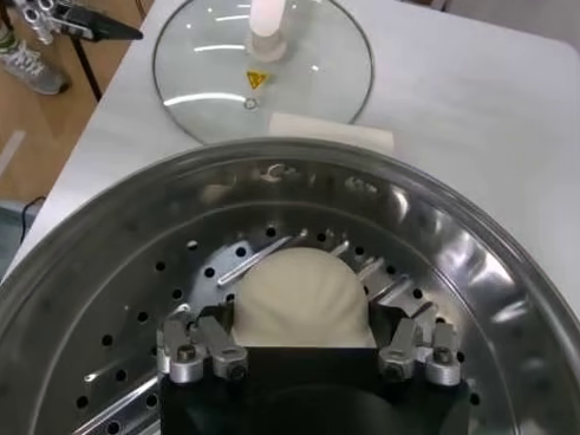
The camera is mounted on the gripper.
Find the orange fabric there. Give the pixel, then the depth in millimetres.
I can't see the orange fabric there here.
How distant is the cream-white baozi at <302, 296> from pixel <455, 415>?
around 109 millimeters
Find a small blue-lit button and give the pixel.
I don't see a small blue-lit button.
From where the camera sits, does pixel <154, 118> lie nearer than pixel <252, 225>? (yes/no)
no
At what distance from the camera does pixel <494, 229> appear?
around 201 millimeters
